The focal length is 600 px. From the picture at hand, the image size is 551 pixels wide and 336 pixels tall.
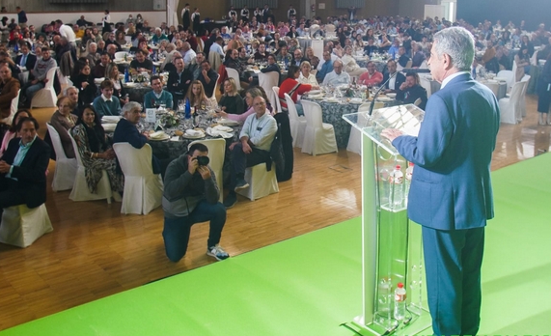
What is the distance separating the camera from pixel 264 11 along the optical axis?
74.6 ft

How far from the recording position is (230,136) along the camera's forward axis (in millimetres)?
6185

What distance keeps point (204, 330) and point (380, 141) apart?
134cm

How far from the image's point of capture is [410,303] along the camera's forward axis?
3017 mm

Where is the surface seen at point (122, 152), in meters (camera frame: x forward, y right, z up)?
(5.66, -1.46, 0.15)

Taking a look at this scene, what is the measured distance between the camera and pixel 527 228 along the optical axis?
4.58m

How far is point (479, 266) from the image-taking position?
256cm

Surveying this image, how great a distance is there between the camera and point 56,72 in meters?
10.8

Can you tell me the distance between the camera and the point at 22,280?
14.7 feet

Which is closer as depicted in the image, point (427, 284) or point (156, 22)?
point (427, 284)

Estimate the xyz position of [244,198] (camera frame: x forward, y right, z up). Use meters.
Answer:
(6.36, -0.33, -0.32)

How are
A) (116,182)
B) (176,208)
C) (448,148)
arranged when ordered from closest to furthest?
(448,148)
(176,208)
(116,182)

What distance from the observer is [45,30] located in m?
16.4

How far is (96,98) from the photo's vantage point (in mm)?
7368

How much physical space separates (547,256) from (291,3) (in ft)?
72.7

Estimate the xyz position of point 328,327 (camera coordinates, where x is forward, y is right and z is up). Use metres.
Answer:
(3.08, 0.27, -0.81)

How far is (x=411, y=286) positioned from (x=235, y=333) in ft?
2.97

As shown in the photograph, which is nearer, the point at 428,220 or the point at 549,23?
the point at 428,220

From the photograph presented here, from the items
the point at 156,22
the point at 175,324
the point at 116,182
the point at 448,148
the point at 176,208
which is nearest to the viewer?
the point at 448,148

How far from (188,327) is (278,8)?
899 inches

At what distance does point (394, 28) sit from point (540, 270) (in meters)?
18.5

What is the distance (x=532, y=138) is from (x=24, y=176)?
7.11m

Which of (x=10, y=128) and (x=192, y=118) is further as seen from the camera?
(x=192, y=118)
